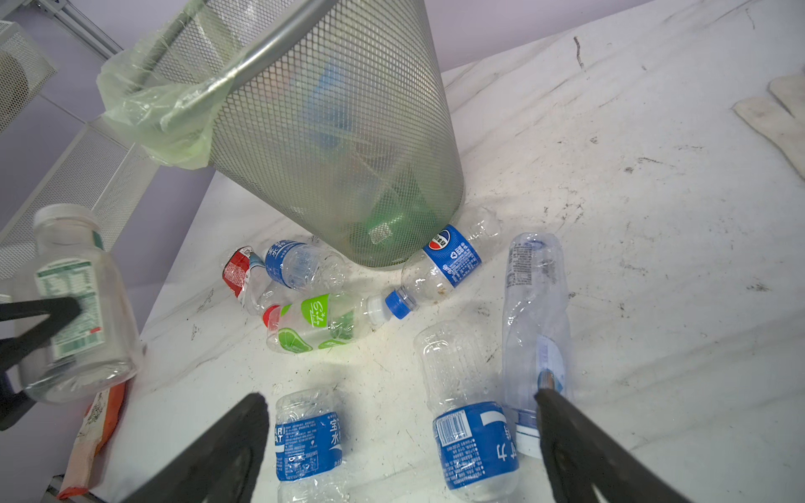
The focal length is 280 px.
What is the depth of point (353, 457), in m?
0.309
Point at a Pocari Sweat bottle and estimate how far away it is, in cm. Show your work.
Pixel: (471, 430)
Edges: (433, 422), (500, 405)
Size in pixels = √((500 - 433)² + (422 - 405)²) = 69 px
True size ≈ 5.8 cm
Depth = focal length · true size / size in pixels = 280 · 5.8 / 69 = 23.5 cm
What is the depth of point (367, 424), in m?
0.318
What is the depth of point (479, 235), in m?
0.315
